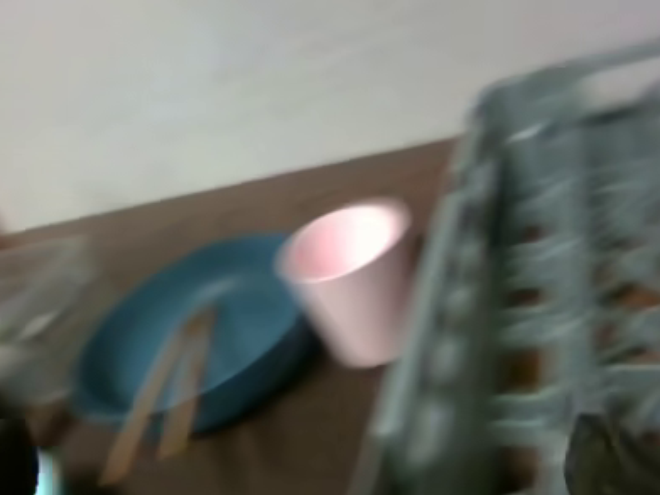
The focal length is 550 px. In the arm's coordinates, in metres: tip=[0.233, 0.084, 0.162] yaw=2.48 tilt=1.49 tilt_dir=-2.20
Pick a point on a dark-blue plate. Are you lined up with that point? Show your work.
Dark-blue plate: at (221, 277)
Where the gripper would land if lowered vertically: below the picture
Gap right in the picture ≈ -0.136 m
Gap up in the picture ≈ 0.360 m
Picture right, in the arm's axes = (cos(yaw), sin(yaw)) = (cos(2.48), sin(2.48)) = (-0.789, 0.614)
Picture up, in the arm's axes = (-sin(yaw), cos(yaw)) = (-0.614, -0.789)
Move = gap right × picture right + gap up × picture up = -0.136 × (-0.789, 0.614) + 0.360 × (-0.614, -0.789) = (-0.114, -0.368) m
Target = tip + move = (0.233, 0.084) + (-0.114, -0.368) = (0.119, -0.284) m
Length of the move = √((-0.114)² + (-0.368)²) = 0.385 m
Lined up (within 0.02 m)? 0.385 ≥ 0.02, so no
